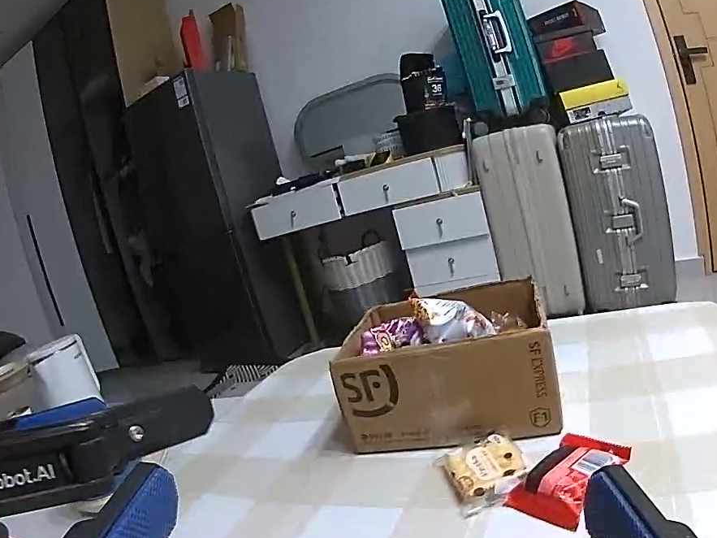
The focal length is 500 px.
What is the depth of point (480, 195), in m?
2.187
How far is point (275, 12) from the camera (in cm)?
253.4
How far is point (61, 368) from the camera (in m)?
1.042
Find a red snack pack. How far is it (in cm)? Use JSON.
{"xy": [568, 475], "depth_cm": 35.7}
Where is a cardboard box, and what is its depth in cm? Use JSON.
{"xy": [449, 388], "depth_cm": 46.9}
